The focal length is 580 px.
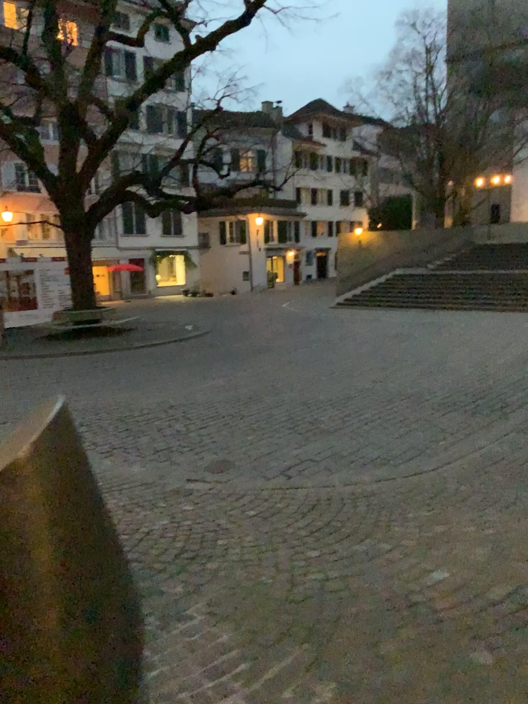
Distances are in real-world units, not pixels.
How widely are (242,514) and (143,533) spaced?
0.74 m

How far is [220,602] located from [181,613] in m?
0.20

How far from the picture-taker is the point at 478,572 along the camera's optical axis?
3.08m

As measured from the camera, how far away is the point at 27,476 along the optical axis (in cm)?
162

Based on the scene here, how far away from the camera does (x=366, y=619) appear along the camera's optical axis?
105 inches

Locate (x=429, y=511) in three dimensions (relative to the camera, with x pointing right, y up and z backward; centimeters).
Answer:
(117, -117, -407)

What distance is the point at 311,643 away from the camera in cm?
249

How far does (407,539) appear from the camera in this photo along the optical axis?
11.8 feet

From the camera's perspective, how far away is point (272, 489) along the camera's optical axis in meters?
4.77

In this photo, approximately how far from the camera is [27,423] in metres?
1.73

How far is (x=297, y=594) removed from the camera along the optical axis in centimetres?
293

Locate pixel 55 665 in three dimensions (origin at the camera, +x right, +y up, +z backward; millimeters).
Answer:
(-560, -866, -1564)

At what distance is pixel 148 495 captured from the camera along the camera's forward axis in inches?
180

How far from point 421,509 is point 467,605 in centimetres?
141

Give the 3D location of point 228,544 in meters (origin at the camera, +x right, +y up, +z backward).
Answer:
(-0.21, -1.23, -3.58)
